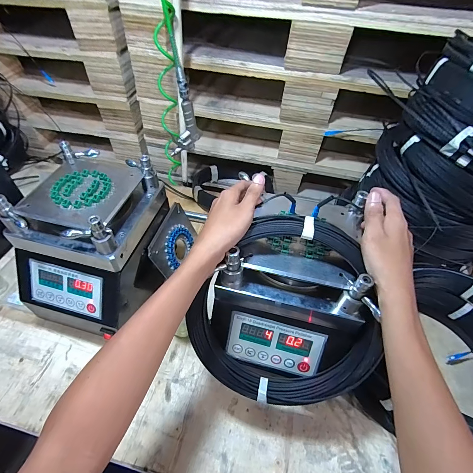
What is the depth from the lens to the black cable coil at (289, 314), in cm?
41.3
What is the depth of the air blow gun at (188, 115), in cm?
62.4
